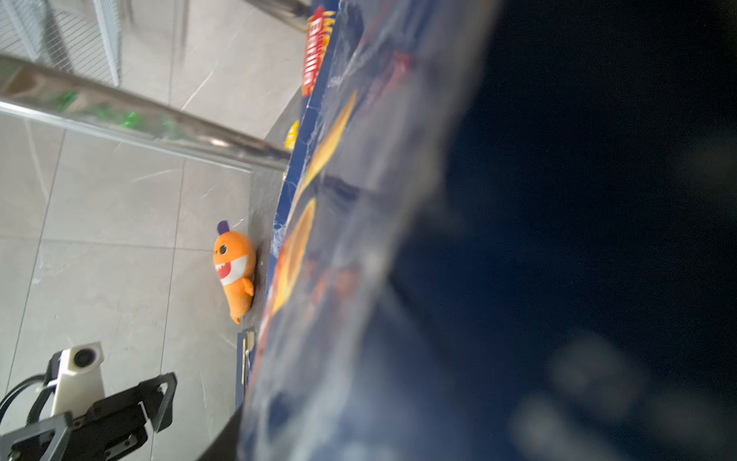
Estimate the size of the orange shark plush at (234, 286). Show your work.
Actual size ≈ 21.9 cm
Edge pixels: (234, 231), (234, 321)
Apparent size = 321 - 231 = 90 px
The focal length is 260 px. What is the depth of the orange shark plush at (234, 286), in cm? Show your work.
Depth = focal length · actual size / apparent size = 260 · 21.9 / 90 = 63.3 cm
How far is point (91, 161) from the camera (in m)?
0.657
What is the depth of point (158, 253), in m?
0.704
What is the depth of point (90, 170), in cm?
65.2
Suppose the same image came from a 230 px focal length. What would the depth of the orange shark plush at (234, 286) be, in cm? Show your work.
Depth = focal length · actual size / apparent size = 230 · 21.9 / 90 = 56.0 cm
